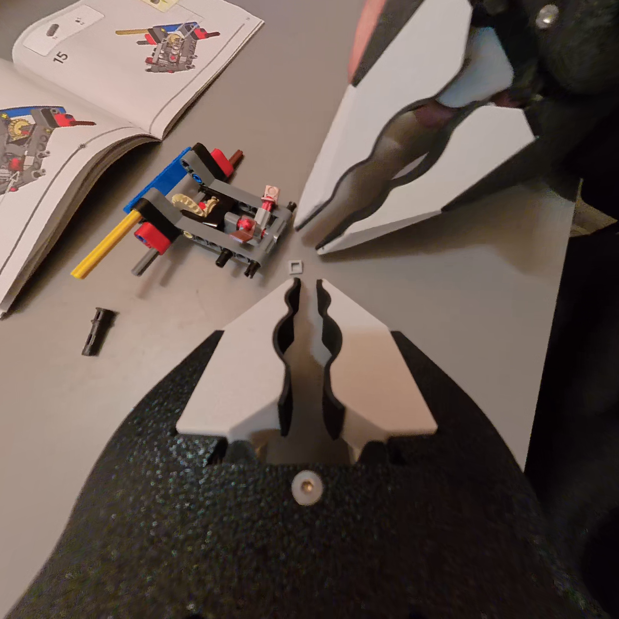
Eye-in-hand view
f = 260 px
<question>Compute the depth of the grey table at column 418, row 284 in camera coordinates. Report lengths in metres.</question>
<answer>Approximately 0.166m.</answer>
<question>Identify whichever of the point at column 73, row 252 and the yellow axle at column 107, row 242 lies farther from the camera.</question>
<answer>I think the point at column 73, row 252.</answer>
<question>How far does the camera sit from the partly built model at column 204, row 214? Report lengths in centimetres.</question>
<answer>The depth is 14.1cm.</answer>
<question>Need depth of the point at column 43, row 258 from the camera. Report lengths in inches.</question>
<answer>Approximately 5.2in.</answer>
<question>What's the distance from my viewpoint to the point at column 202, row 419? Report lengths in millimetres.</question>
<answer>About 66mm from the camera.</answer>
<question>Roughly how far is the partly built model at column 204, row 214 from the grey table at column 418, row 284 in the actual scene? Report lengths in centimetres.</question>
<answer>It comes to 13.4cm.</answer>
